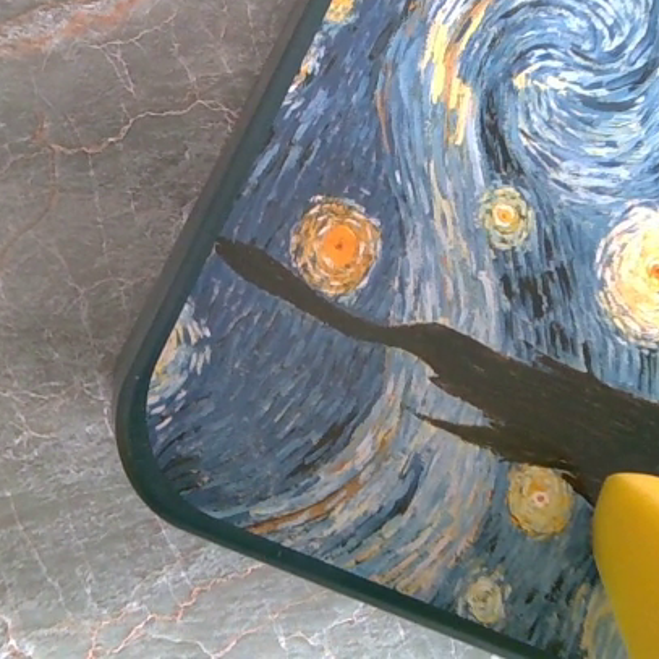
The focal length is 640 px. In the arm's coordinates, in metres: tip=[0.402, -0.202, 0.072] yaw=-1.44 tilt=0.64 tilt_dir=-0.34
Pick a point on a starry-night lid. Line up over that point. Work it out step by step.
Starry-night lid: at (478, 279)
Where the gripper would land: (278, 507)
Gap right in the image ~ 0.025 m
Gap up in the image ~ 0.032 m
Image right, in the arm's axes = (cos(yaw), sin(yaw)) = (cos(-1.44), sin(-1.44)) = (0.130, -0.991)
Image up, in the arm's axes = (-sin(yaw), cos(yaw)) = (0.991, 0.130)
Move = gap right * image right + gap up * image up = 0.025 * (0.130, -0.991) + 0.032 * (0.991, 0.130) = (0.035, -0.021) m
Target = tip + move = (0.402, -0.202) + (0.035, -0.021) = (0.437, -0.223) m
Length of the move = sqrt(0.035**2 + (-0.021)**2) = 0.041 m
Lined up before the move (within 0.02 m)? 0.041 >= 0.02, so no
